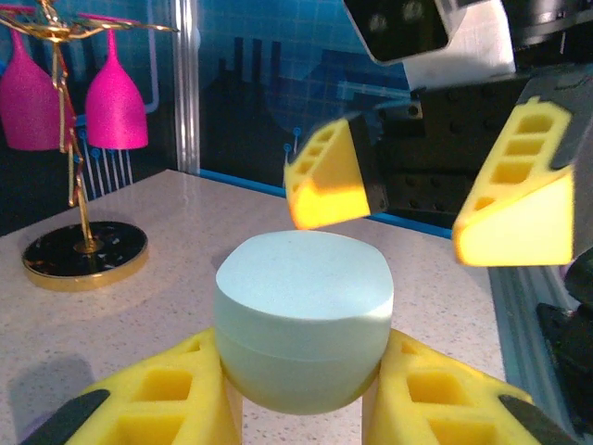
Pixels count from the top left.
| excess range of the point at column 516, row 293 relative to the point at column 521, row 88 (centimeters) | 39.1 |
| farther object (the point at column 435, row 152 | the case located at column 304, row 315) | point at column 435, row 152 |
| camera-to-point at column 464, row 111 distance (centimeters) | 16.9 |
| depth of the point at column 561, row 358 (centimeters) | 41.2 |
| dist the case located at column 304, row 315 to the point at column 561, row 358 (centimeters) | 48.3 |
